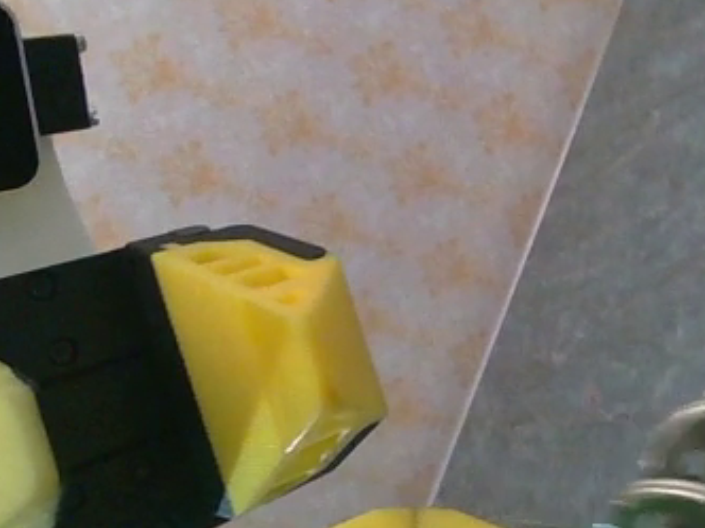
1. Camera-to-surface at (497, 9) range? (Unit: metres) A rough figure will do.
I'd say 0.74 metres.
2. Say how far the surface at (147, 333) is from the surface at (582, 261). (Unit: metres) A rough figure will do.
Looks like 0.45 metres.
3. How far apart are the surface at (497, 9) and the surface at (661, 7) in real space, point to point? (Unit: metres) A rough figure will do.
Roughly 0.18 metres in a straight line.
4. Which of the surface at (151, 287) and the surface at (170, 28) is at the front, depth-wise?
The closer one is the surface at (151, 287).
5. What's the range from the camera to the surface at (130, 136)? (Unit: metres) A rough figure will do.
Roughly 0.71 metres from the viewpoint.
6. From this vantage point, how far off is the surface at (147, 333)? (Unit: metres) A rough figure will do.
Its depth is about 0.19 metres.
